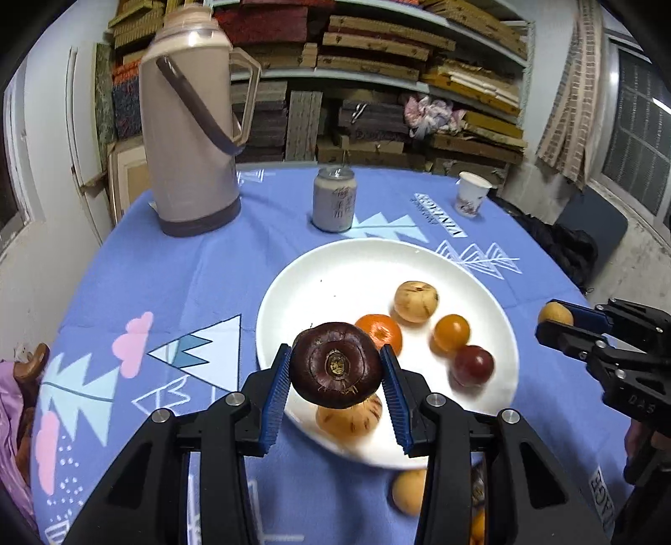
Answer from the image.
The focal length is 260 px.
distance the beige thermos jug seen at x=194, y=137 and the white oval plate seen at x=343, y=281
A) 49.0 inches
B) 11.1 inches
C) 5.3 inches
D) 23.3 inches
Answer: B) 11.1 inches
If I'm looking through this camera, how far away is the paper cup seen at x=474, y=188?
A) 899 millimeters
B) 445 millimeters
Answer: B) 445 millimeters
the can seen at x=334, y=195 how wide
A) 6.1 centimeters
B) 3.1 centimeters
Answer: A) 6.1 centimeters
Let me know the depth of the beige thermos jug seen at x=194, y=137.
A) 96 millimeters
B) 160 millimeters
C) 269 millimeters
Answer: C) 269 millimeters
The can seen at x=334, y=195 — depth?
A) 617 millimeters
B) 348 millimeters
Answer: B) 348 millimeters
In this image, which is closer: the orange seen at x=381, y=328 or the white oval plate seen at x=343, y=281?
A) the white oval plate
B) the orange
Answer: B) the orange
